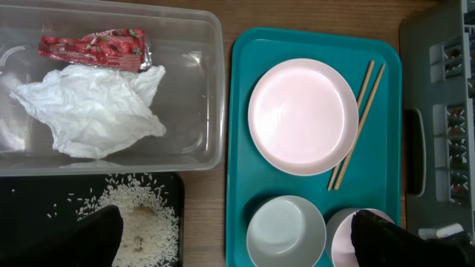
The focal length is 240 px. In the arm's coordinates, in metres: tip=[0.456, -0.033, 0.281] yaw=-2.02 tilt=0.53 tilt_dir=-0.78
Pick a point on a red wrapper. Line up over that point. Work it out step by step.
Red wrapper: pixel (113, 48)
Spot straight below the gripper: (206, 170)
Error right in the picture: about -0.123 m
Error up in the picture: about 0.157 m
Picture right, in the arm's axes = (cos(yaw), sin(yaw)) = (cos(-2.02), sin(-2.02)) = (-0.434, -0.901)
Picture up, in the arm's axes = (-sin(yaw), cos(yaw)) = (0.901, -0.434)
Move = error right * picture right + error up * picture up = -0.123 * (-0.434, -0.901) + 0.157 * (0.901, -0.434) = (0.195, 0.043) m
New position = tip + move = (0.456, -0.033) + (0.195, 0.043) = (0.651, 0.010) m
Length of the move = sqrt(0.195^2 + 0.043^2) = 0.200 m
Lined up before the move (within 0.02 m)? 0.200 >= 0.02, so no
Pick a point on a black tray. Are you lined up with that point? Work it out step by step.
Black tray: pixel (41, 191)
Spot straight below the gripper: (206, 170)
Error right in the picture: about -0.225 m
Error up in the picture: about -0.038 m
Picture right, in the arm's axes = (cos(yaw), sin(yaw)) = (cos(-2.02), sin(-2.02)) = (-0.434, -0.901)
Picture up, in the arm's axes = (-sin(yaw), cos(yaw)) = (0.901, -0.434)
Move = error right * picture right + error up * picture up = -0.225 * (-0.434, -0.901) + (-0.038) * (0.901, -0.434) = (0.063, 0.219) m
New position = tip + move = (0.456, -0.033) + (0.063, 0.219) = (0.519, 0.186) m
Length of the move = sqrt(0.063^2 + 0.219^2) = 0.228 m
Lined up (within 0.02 m)? 0.228 >= 0.02, so no
